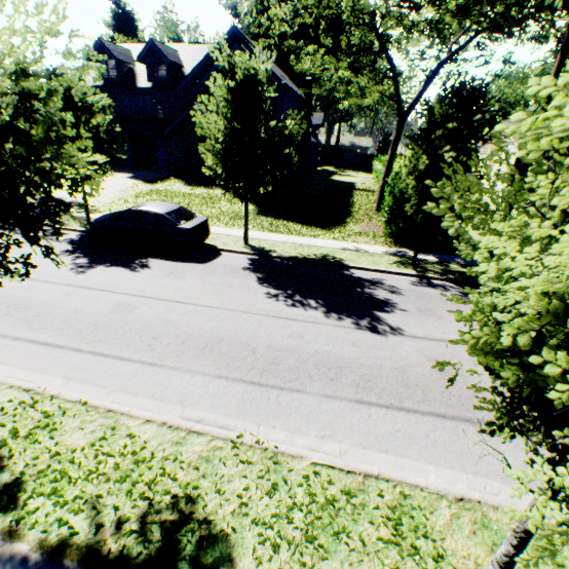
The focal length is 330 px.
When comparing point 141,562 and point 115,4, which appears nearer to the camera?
point 141,562

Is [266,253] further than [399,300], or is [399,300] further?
[266,253]

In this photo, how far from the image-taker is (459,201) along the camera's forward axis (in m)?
2.91

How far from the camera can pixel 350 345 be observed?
7736 millimetres

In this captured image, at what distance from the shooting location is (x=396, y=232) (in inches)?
666

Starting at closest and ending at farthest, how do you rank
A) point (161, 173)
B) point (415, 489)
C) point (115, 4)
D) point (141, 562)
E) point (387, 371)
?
point (141, 562), point (415, 489), point (387, 371), point (161, 173), point (115, 4)

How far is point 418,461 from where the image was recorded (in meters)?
4.93

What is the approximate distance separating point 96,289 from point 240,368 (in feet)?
18.8

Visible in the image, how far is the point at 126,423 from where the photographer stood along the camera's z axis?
506 centimetres

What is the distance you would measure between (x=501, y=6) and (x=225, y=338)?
64.5 ft

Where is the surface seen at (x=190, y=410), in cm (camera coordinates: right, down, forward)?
(-162, 217, 556)

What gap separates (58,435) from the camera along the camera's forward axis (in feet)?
15.6

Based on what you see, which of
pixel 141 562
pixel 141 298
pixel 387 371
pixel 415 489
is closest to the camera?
pixel 141 562

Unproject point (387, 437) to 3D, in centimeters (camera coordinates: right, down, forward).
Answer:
(169, 250, 532)

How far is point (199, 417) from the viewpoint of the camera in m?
5.43

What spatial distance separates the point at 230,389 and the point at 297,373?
140cm

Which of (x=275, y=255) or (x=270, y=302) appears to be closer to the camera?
(x=270, y=302)

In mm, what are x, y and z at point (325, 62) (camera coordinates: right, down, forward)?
(1936, -10628, 16162)

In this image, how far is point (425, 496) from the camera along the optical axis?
431 cm

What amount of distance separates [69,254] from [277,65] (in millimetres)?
68722

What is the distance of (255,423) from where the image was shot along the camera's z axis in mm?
5387

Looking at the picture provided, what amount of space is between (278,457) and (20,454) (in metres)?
3.57

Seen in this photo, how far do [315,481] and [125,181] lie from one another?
27154 millimetres
